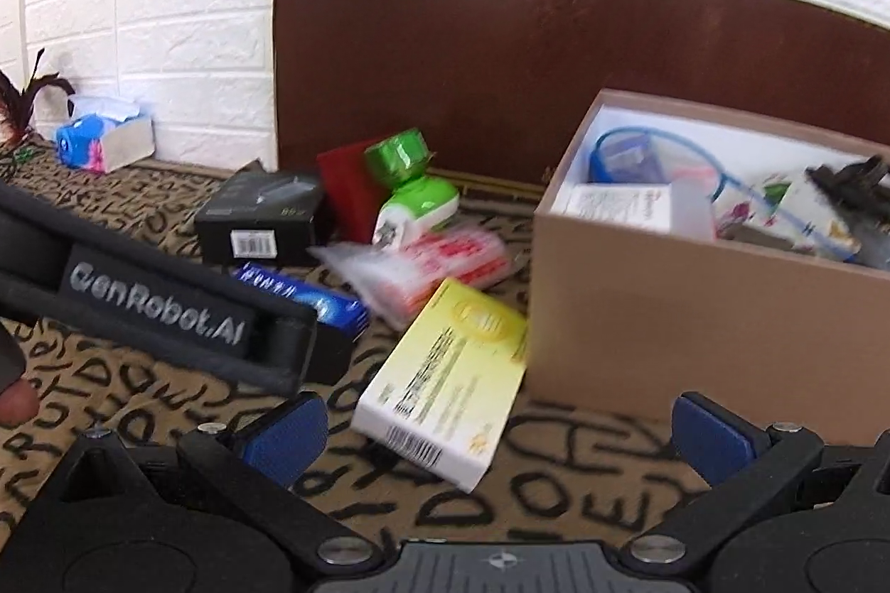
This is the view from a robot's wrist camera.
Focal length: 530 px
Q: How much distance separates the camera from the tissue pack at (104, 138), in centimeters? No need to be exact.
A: 54 centimeters.
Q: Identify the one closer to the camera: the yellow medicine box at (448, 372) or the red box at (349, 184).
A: The yellow medicine box.
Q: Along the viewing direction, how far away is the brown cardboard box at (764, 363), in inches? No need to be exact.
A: 10 inches.
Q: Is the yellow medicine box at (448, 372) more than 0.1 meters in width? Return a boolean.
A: False
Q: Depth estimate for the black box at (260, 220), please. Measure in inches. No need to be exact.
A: 15 inches.
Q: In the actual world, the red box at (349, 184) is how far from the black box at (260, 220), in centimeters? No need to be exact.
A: 7 centimeters.
